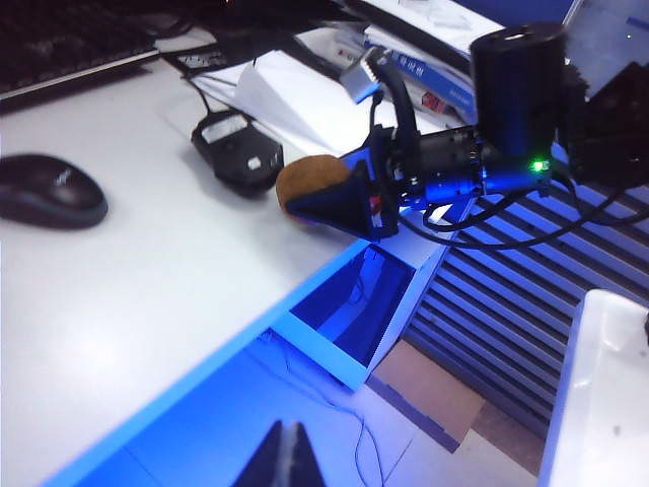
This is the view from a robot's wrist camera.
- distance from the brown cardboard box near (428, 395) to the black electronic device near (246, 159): 99.8 centimetres
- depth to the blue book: 68.0 centimetres
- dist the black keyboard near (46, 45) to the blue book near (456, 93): 52.5 centimetres
